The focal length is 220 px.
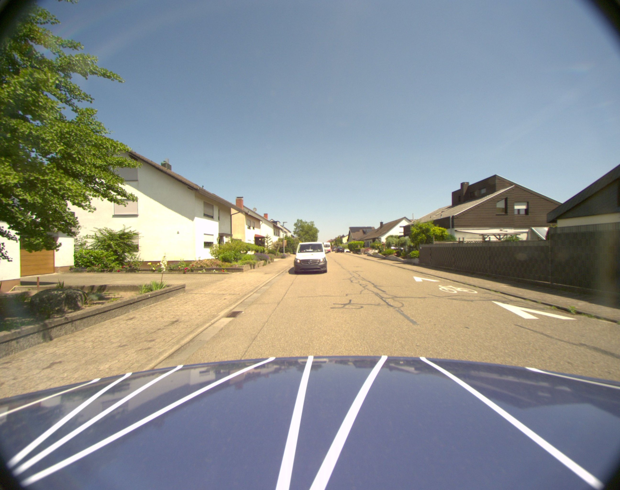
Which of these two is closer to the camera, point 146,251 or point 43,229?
point 43,229

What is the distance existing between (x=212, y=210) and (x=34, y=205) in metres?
16.9

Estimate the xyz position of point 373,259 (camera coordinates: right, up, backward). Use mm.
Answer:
(6538, -1231, -22811)

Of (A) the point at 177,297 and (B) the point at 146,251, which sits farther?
(B) the point at 146,251

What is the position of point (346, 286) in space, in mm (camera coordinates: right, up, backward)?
(1349, -1498, -8353)

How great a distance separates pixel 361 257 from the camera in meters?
27.2

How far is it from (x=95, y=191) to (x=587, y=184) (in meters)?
20.5

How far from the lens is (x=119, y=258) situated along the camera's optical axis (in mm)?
14956

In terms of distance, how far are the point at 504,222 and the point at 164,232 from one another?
2880 centimetres

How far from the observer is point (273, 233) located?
47385 millimetres

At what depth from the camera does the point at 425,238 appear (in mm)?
16454

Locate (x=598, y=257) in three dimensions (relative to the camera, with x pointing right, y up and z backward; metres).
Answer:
(7.73, -0.26, -5.87)

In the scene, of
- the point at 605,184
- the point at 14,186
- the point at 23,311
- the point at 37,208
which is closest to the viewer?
the point at 14,186

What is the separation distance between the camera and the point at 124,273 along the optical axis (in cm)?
1313

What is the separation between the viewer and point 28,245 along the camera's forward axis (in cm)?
362

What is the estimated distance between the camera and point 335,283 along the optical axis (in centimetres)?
899

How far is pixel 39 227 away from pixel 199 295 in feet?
13.8

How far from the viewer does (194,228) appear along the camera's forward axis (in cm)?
1695

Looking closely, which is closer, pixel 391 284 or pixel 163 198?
pixel 391 284

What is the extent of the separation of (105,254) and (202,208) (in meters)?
6.77

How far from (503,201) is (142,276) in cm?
2873

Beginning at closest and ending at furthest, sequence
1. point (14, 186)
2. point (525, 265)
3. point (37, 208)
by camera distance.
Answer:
point (14, 186) < point (37, 208) < point (525, 265)

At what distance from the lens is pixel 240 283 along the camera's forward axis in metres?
9.90
